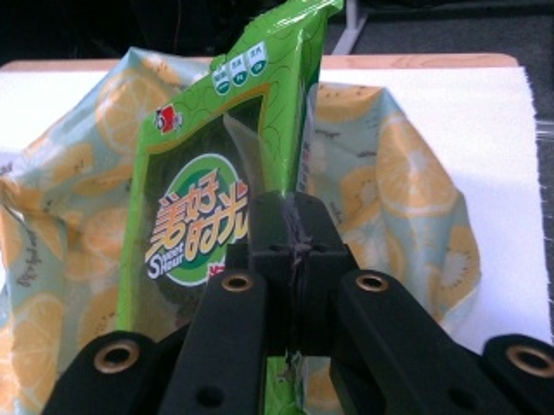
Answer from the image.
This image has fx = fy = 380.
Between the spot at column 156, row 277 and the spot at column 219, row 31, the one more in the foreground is the spot at column 156, row 277.
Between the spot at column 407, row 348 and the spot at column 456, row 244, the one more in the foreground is the spot at column 407, row 348.
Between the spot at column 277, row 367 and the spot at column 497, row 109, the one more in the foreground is the spot at column 277, row 367.
